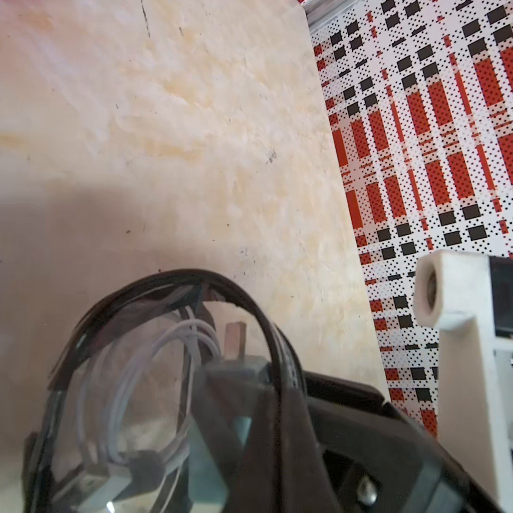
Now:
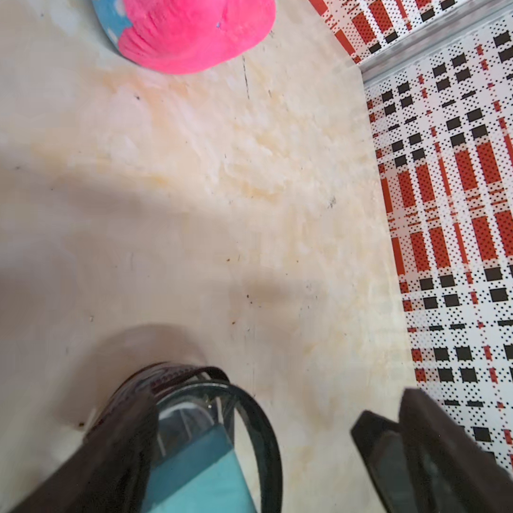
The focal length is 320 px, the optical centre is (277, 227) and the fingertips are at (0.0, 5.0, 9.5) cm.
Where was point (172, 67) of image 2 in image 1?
out of view
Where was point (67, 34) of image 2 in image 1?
out of view
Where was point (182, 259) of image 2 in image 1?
[56, 235]
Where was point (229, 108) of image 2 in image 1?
[120, 48]
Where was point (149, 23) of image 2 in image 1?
out of view
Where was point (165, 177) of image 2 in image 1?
[20, 135]
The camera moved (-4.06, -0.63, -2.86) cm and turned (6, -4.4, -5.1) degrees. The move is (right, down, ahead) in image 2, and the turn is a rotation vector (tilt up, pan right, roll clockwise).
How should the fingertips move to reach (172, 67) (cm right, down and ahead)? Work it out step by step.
In image 1: out of view, so can't triangulate
Estimated depth ≈ 19.0 cm
Right of the camera ≈ -6.2 cm
Down from the camera ≈ -8.9 cm
From the fingertips = (right, down, depth) − fingertips = (-6.2, -8.9, 19.0) − (0.0, 5.0, 9.5) = (-6.2, -13.9, 9.5) cm
Is that point where the fingertips would close? no
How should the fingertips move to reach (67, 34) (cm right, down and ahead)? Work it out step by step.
In image 1: out of view, so can't triangulate
Estimated depth ≈ 16.9 cm
Right of the camera ≈ -11.1 cm
Down from the camera ≈ -9.5 cm
From the fingertips = (right, down, depth) − fingertips = (-11.1, -9.5, 16.9) − (0.0, 5.0, 9.5) = (-11.1, -14.5, 7.4) cm
Is that point where the fingertips would close? no
